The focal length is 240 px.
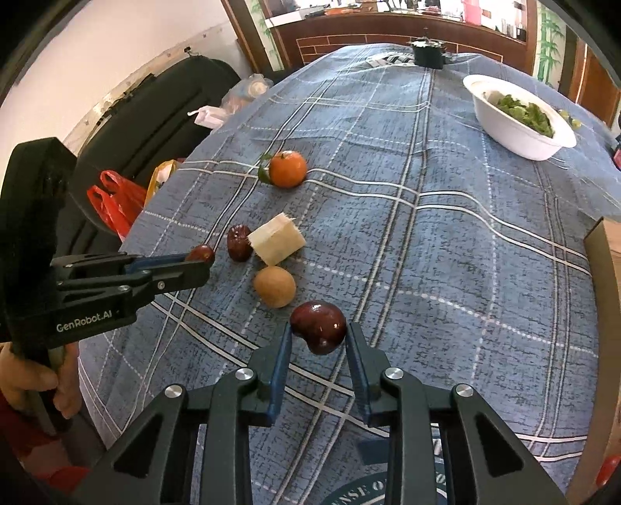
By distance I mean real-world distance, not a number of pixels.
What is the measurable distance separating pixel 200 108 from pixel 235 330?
102.9 centimetres

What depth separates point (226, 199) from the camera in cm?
22.1

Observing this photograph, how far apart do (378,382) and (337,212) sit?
0.455 ft

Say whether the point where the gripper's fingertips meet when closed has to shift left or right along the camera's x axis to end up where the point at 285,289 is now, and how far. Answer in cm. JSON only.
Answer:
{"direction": "left", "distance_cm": 2.0}

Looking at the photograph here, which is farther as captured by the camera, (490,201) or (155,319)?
(155,319)

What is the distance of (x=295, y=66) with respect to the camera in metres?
0.981

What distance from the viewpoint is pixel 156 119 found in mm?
721

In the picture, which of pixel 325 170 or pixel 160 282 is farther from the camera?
pixel 325 170

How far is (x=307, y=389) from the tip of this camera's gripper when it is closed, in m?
0.038

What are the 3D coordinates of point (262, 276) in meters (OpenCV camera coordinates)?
(-0.035, 0.006, 0.153)

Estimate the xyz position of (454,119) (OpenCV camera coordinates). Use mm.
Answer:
(165, -176, 209)

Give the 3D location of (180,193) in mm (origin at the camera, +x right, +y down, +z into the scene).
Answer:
(-164, -89, 245)

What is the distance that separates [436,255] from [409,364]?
74 mm

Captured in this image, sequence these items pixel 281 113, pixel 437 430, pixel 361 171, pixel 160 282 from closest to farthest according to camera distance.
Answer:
pixel 437 430, pixel 160 282, pixel 361 171, pixel 281 113

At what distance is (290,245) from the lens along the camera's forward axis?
0.531 ft

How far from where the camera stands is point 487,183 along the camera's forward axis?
0.542 ft

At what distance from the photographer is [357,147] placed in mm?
215

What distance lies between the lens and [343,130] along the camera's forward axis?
0.761ft

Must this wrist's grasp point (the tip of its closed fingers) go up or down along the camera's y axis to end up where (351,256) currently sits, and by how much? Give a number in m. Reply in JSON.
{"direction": "up", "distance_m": 0.044}

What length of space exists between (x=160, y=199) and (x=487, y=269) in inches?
13.81

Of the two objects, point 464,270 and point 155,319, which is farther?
point 155,319

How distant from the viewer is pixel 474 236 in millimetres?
146

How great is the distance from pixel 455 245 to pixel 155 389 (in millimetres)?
264

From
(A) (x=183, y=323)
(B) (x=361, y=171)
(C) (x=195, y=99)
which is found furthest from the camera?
(C) (x=195, y=99)

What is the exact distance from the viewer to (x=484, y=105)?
155mm

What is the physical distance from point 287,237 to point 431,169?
140 mm

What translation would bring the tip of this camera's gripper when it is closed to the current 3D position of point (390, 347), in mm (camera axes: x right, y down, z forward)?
(43, 12, 4)
